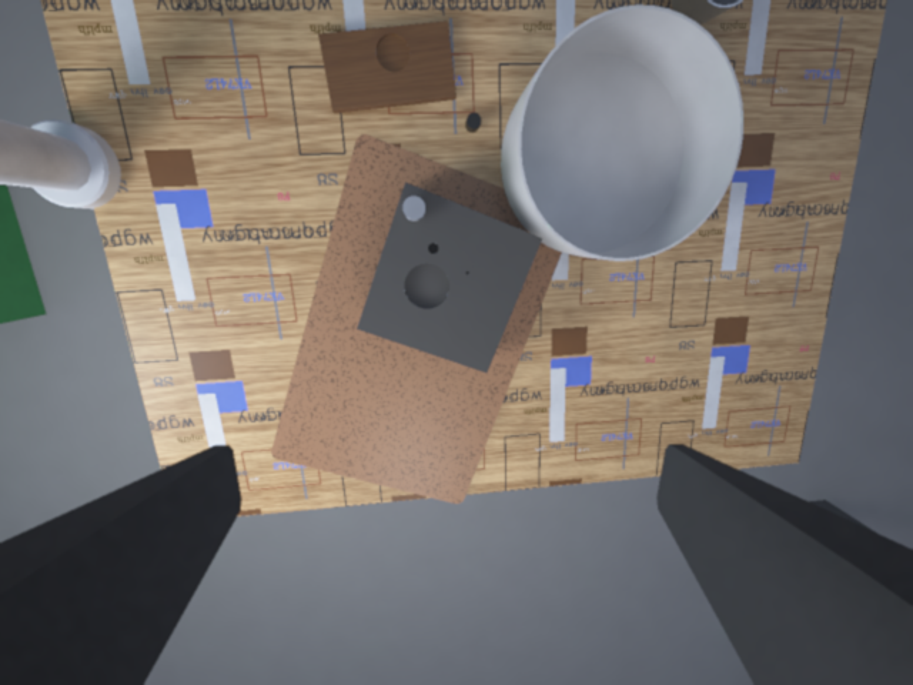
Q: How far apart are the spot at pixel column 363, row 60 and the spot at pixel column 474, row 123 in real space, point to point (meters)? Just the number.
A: 0.141
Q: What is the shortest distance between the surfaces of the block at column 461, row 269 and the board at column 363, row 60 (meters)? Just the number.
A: 0.094
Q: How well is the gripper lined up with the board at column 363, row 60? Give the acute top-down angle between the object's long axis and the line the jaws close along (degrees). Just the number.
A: 8
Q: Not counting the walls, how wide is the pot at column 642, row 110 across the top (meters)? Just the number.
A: 0.236
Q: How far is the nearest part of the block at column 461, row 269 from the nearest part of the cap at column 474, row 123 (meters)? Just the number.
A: 0.090
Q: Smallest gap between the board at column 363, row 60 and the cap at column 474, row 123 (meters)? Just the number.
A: 0.024
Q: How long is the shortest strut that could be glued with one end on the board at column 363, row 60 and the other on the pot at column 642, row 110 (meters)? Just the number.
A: 0.067
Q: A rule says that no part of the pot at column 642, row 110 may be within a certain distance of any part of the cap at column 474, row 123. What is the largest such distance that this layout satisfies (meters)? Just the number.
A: 0.031
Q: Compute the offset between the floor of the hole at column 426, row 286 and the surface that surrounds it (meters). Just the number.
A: 0.009
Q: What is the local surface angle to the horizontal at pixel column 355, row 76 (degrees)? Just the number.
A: 0
